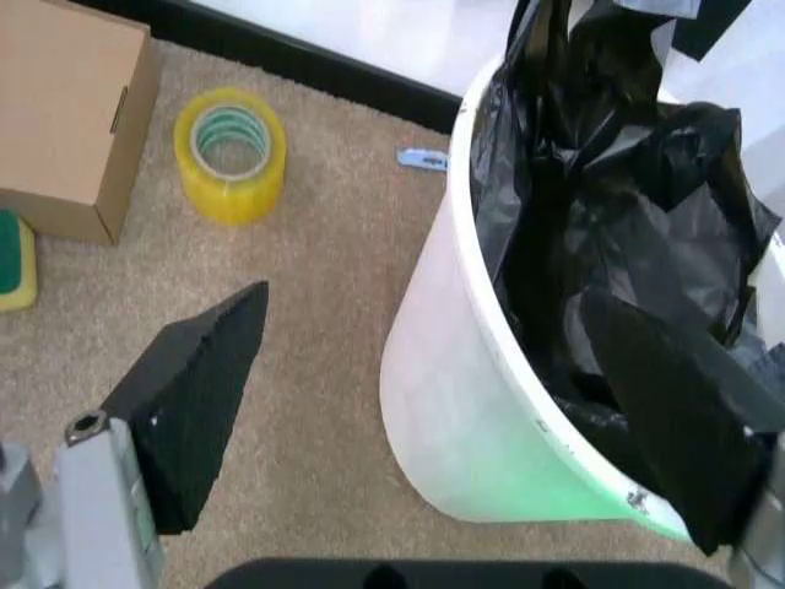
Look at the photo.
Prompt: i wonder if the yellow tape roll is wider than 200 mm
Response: No.

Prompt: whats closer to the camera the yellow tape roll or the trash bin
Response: The trash bin sits closer.

